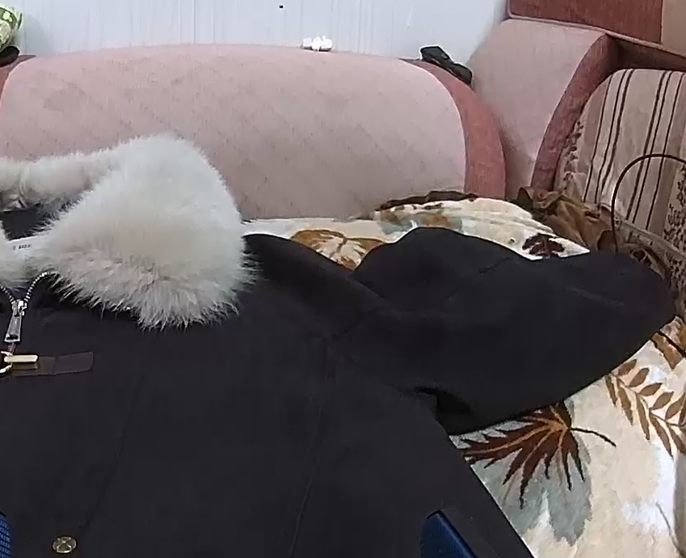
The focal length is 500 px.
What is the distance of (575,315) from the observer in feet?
1.205

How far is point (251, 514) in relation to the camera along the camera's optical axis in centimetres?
19.0

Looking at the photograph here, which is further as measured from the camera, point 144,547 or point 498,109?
point 498,109

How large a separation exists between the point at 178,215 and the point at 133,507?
23.6cm

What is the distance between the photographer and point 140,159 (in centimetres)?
40.7

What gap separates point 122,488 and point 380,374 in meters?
0.164

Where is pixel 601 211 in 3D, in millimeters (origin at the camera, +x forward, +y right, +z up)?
(662, 387, 112)

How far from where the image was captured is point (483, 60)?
0.910m

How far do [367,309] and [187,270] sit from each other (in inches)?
5.02

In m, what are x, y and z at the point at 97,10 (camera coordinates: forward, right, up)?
(0.706, -0.385, 0.493)

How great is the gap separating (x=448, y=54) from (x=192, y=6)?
0.503 m

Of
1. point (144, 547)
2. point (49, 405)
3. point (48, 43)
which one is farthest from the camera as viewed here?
point (48, 43)

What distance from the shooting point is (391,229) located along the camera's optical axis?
2.020ft

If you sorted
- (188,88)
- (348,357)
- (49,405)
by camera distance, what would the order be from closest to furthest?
(49,405)
(348,357)
(188,88)

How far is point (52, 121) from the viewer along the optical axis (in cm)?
52.0

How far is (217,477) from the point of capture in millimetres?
207

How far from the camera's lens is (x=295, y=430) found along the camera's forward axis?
24.2 centimetres

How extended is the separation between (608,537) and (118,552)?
10.06 inches

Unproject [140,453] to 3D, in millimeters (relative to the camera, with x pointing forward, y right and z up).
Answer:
(212, -95, -83)

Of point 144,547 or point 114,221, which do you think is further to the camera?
point 114,221

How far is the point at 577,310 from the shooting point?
371 millimetres

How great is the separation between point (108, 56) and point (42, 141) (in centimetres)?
17.6

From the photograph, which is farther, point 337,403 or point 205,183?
point 205,183
